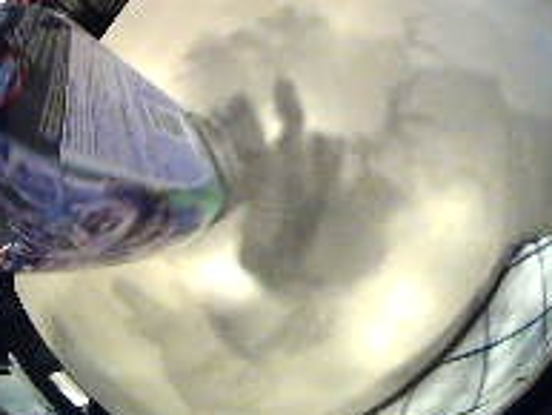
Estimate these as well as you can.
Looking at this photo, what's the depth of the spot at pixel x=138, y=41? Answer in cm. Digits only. 15.0
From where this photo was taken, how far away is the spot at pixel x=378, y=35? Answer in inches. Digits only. 4.7
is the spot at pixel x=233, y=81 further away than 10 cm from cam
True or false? true
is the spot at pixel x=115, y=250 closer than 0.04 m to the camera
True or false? false
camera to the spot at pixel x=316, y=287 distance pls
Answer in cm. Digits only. 13.8
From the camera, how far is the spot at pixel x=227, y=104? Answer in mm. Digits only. 139
